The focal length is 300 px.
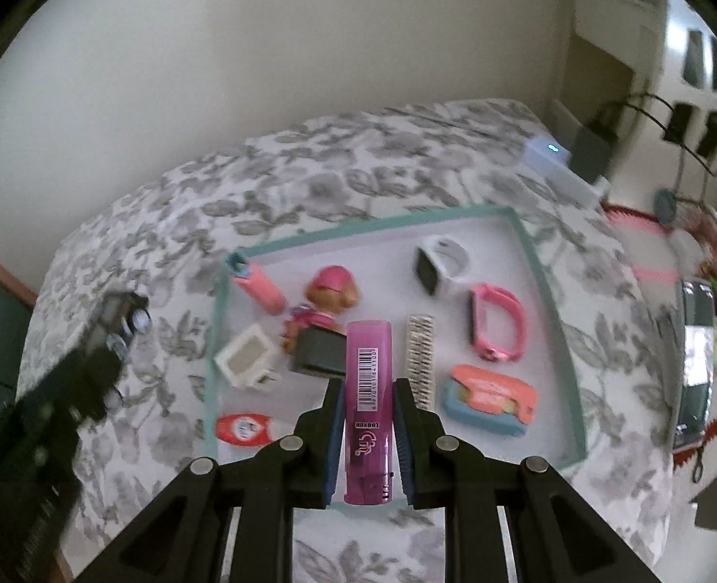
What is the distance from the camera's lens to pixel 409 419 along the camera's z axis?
0.298 feet

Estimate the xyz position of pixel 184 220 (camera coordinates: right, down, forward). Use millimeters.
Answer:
(-255, -108, 375)

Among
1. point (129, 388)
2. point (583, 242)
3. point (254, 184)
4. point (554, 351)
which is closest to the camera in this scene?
point (554, 351)

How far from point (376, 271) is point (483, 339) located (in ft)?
0.378

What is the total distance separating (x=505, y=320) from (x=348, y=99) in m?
0.445

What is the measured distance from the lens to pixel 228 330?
0.268 meters

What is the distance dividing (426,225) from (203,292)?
252 millimetres

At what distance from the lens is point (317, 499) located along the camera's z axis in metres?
0.063

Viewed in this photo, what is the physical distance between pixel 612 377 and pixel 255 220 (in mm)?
416

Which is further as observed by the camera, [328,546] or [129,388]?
[129,388]

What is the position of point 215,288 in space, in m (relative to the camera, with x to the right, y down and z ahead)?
(-0.162, -0.005, 0.309)

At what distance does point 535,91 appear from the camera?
1.292ft

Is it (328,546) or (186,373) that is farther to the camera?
(186,373)

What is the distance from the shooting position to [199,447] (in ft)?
0.740

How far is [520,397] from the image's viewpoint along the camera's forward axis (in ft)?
0.581

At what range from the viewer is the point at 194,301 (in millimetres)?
307

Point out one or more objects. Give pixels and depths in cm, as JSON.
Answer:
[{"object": "purple lighter", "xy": [367, 413], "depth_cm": 11.3}, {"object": "comb strip", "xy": [420, 355], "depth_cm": 21.3}, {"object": "black box", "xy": [319, 353], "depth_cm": 18.7}, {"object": "toy phone", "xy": [490, 399], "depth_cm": 18.2}, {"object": "pink tube", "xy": [259, 285], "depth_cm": 22.7}, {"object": "white frame block", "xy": [247, 355], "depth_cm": 22.9}]

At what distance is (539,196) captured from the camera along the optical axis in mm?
284
